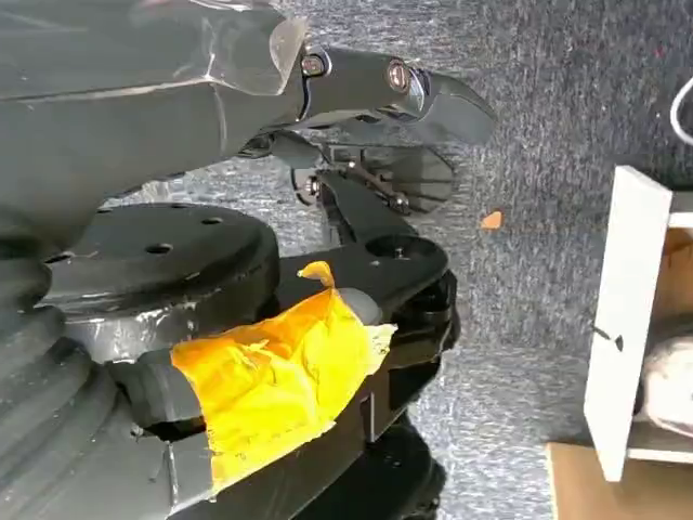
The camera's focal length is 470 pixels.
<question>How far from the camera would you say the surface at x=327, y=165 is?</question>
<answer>24.2in</answer>
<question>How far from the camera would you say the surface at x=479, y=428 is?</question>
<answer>29.2in</answer>
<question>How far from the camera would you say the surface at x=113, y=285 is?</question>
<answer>6.0in</answer>
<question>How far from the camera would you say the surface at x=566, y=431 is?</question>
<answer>27.4in</answer>
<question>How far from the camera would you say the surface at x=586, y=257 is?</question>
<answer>23.3in</answer>
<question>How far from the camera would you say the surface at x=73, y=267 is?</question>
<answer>6.2in</answer>
